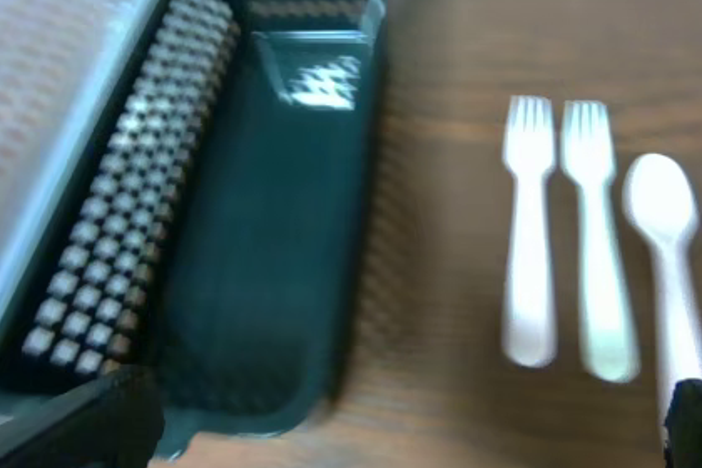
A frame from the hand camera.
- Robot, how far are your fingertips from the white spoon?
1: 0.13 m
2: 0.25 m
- 2
